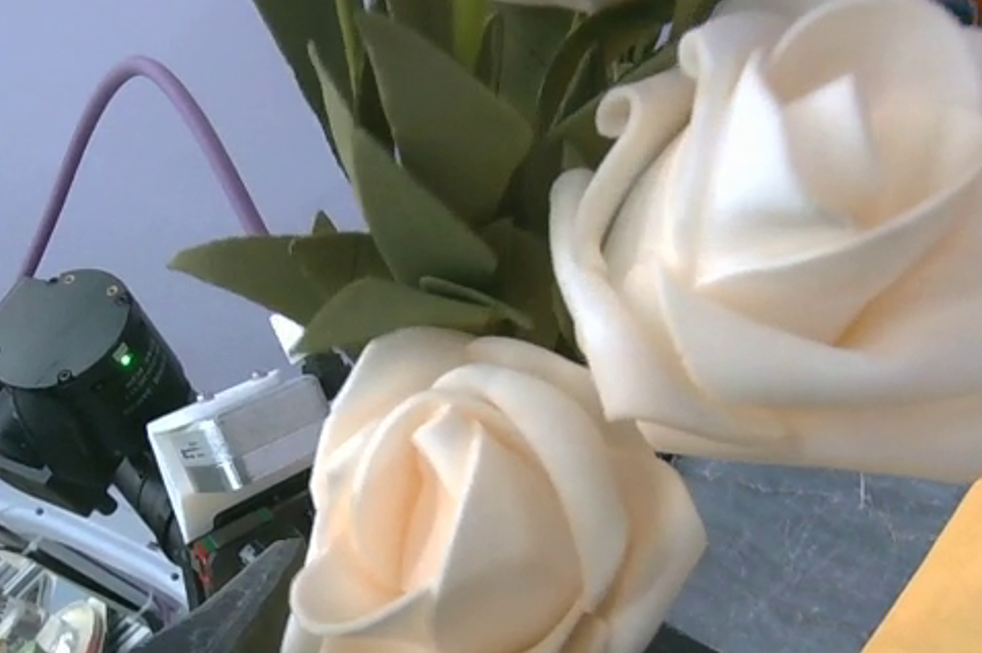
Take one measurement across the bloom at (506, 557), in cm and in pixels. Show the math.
True size ~ 4.4 cm
Opposite edges: (313, 487), (664, 615)
Size in the image = sqrt((664 - 313)**2 + (615 - 487)**2) = 374 px
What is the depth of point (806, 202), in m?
0.07
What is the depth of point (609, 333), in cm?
8.0
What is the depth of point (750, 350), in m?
0.07
